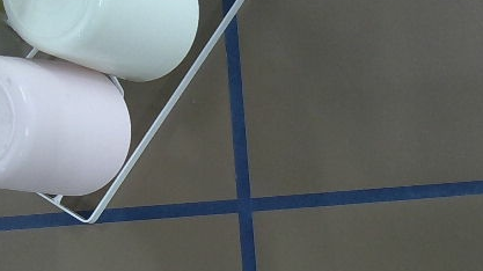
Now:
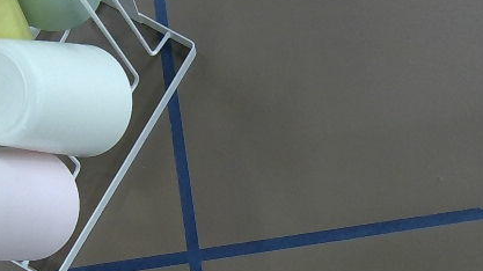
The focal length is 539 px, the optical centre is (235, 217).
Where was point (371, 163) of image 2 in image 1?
[450, 116]
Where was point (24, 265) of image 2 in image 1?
[57, 202]
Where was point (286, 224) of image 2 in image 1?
[350, 177]
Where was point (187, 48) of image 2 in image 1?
out of view
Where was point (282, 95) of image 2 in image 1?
[355, 31]
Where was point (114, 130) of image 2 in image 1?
[175, 52]
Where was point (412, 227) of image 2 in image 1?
out of view
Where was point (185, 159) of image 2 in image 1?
[241, 96]
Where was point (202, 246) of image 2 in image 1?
[254, 195]
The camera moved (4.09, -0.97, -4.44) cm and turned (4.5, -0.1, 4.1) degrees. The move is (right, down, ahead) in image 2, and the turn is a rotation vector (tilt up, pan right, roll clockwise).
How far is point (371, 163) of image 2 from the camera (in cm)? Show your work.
Match in image 1: (450, 116)
Lens distortion: small
With the camera's turn undone = (450, 116) rotated by (-4.5, 0.1, -4.1) degrees = (442, 144)
Disparity in x = 442 − 371 = 71 px
Pixels from centre = 442 − 235 = 207 px
Depth = (focal length × move right − pixels from centre × move ahead) ÷ disparity = (539 × 4.09 − 207 × (-4.44)) ÷ 71 = (2204.51 − (-919.08)) ÷ 71 = 3123.59 ÷ 71 = 44.0 cm
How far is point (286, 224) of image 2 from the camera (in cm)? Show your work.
Match in image 1: (350, 177)
Lens distortion: small
With the camera's turn undone = (350, 177) rotated by (-4.5, 0.1, -4.1) degrees = (349, 211)
Disparity in x = 349 − 286 = 63 px
Pixels from centre = 349 − 235 = 114 px
Depth = (focal length × move right − pixels from centre × move ahead) ÷ disparity = (539 × 4.09 − 114 × (-4.44)) ÷ 63 = (2204.51 − (-506.16)) ÷ 63 = 2710.67 ÷ 63 = 43.0 cm
